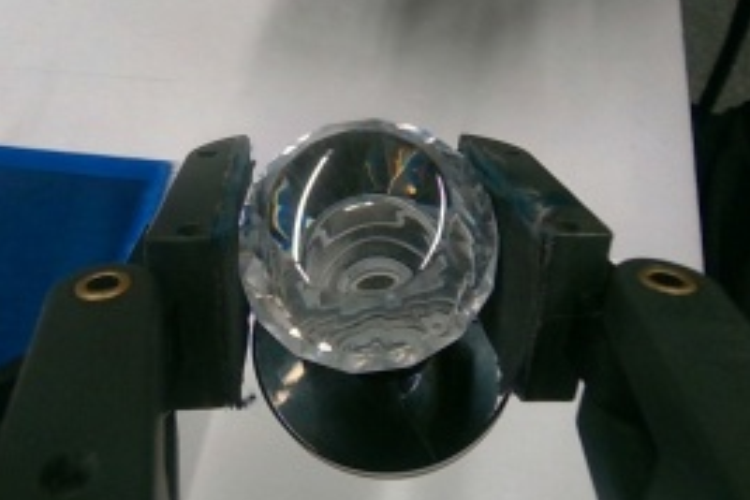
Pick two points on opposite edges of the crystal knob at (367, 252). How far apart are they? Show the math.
Actual span: about 4.1 cm
Endpoints: (367, 122), (367, 369)
Apparent span = 369 - 122 = 247 px
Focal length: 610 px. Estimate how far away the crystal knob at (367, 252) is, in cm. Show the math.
Distance = focal length * actual span / apparent span = 610 * 4.1 / 247 = 10.1 cm
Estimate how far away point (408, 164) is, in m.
0.103
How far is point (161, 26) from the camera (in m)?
0.282
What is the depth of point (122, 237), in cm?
21.5
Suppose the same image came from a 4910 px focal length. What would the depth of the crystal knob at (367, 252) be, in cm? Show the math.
Distance = focal length * actual span / apparent span = 4910 * 4.1 / 247 = 81.5 cm
